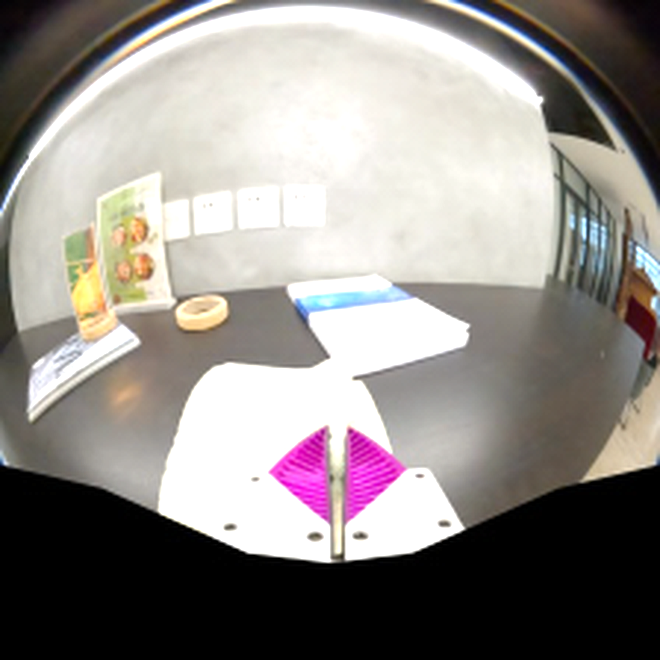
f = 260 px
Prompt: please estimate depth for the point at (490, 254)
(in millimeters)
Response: 653 mm.

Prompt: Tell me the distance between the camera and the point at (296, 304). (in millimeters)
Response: Roughly 480 mm.

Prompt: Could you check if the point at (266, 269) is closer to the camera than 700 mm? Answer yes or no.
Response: yes

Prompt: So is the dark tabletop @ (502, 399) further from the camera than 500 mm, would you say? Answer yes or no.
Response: no

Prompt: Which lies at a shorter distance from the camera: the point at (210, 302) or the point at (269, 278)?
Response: The point at (210, 302) is in front.

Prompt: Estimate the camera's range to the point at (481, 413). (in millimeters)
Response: Somewhere near 237 mm.

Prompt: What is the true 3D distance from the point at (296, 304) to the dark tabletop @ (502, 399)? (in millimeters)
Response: ~379 mm

